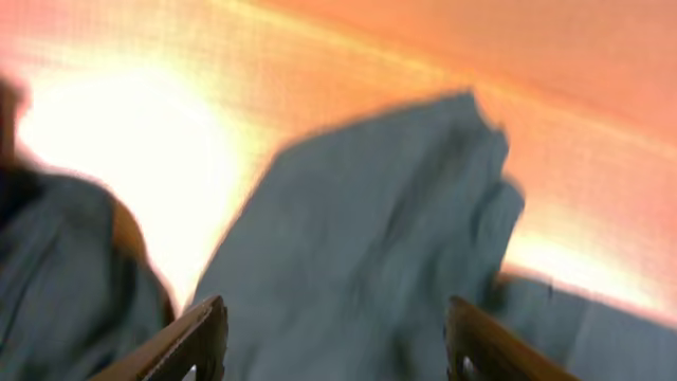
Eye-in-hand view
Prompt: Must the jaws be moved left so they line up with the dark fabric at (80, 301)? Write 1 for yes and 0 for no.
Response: 1

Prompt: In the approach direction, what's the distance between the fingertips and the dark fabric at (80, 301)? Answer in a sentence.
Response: Looking down the gripper's axis, the fingertips are behind the dark fabric at (80, 301) by 8.7 centimetres.

